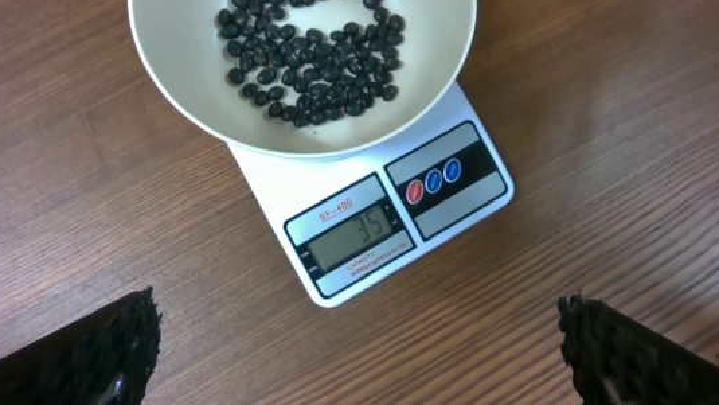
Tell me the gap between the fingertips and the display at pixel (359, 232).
18.3cm
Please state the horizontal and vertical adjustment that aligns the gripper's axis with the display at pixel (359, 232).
0.7cm to the left and 8.9cm down
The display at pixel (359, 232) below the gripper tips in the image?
no
